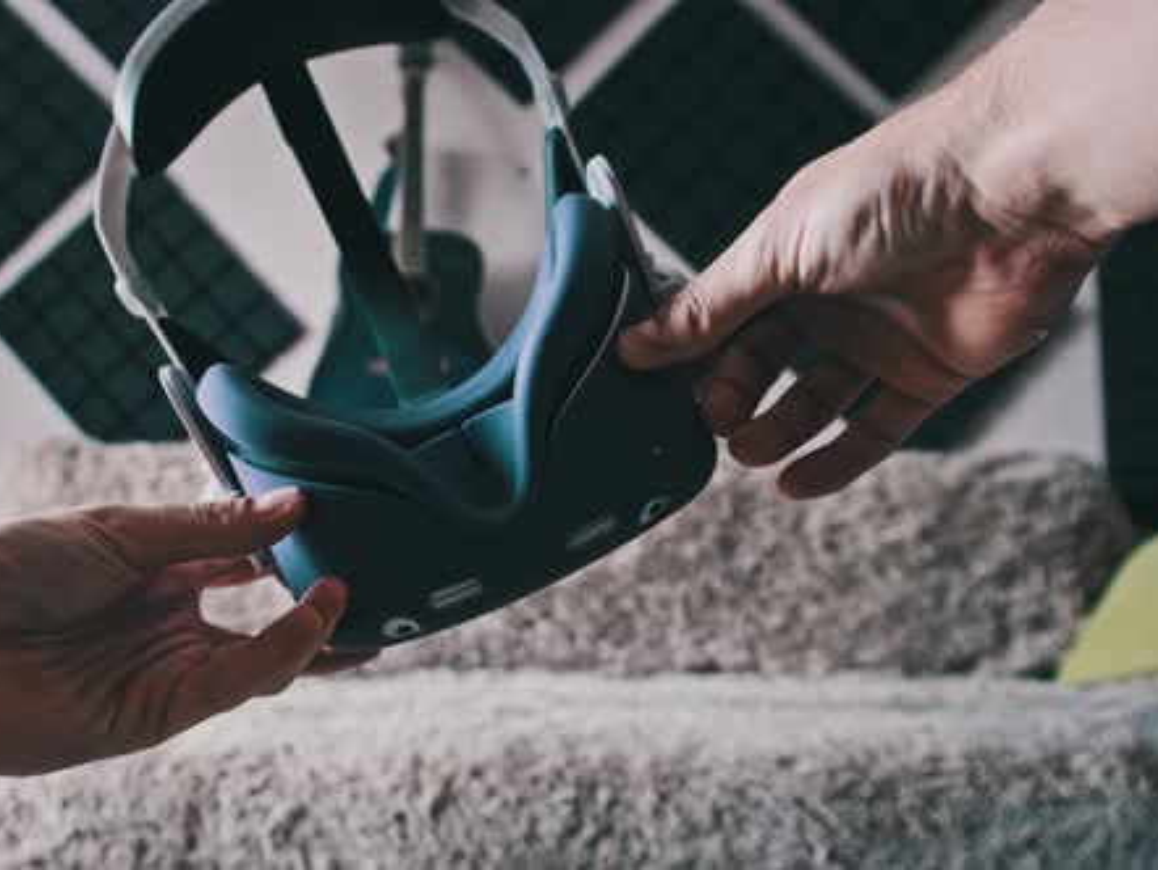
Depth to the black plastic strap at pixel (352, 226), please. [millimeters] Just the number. 810
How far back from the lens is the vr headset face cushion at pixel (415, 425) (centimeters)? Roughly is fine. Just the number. 72
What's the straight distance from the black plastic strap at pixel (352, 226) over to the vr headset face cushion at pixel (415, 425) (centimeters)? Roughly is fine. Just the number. 12
